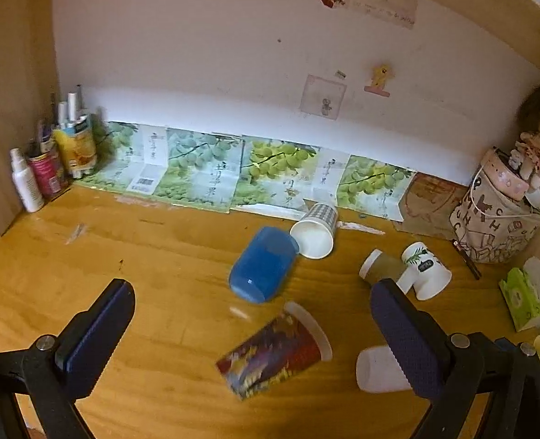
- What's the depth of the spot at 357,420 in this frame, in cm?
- 28.0 cm
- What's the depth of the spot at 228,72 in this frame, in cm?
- 42.9 cm
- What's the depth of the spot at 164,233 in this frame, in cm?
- 44.5 cm
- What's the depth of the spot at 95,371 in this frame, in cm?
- 7.0 cm
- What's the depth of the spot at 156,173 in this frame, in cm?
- 54.9 cm
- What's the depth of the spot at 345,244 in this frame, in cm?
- 49.7 cm
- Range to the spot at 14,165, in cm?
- 33.9 cm
